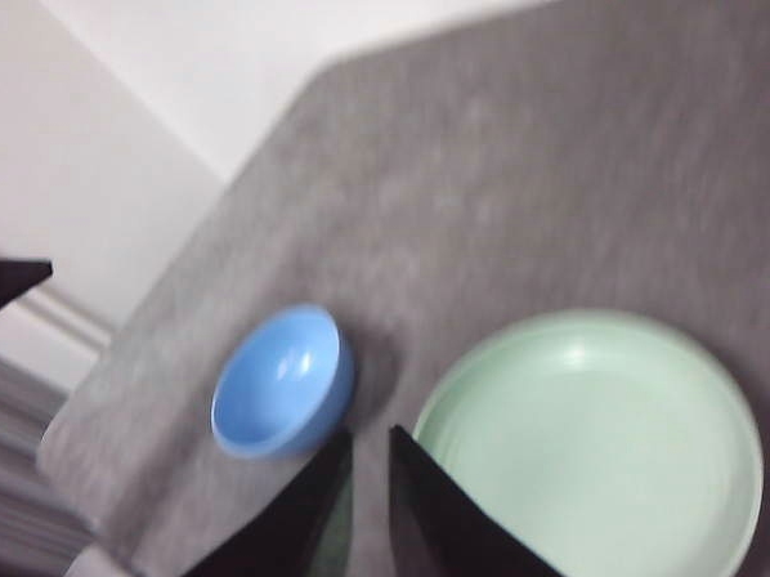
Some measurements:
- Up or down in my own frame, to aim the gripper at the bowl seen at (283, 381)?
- down
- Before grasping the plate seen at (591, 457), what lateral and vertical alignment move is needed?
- 131 mm to the right, 135 mm down
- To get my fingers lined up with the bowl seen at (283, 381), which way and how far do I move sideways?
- 78 mm to the left
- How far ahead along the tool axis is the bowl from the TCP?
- ~372 mm
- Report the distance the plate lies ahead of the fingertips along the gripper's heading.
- ~184 mm
